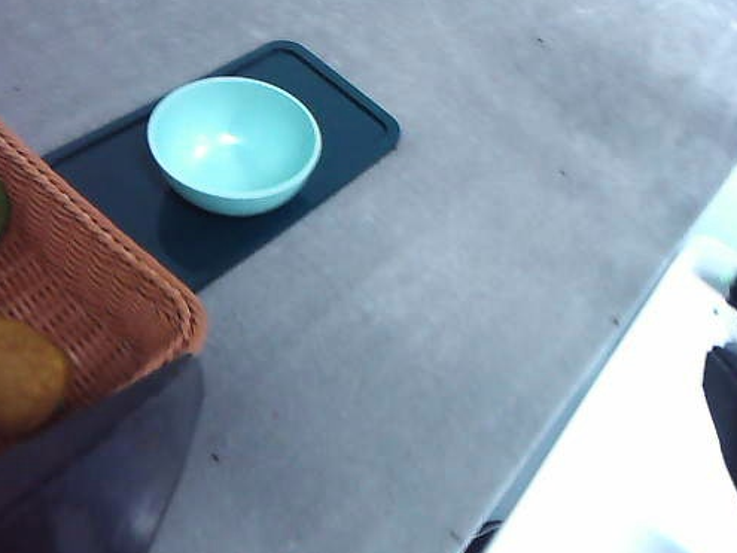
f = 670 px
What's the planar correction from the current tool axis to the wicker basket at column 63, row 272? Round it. 26 centimeters to the left; 13 centimeters down
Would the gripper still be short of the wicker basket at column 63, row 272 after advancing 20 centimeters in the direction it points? Yes
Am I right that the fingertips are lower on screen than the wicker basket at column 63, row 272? Yes
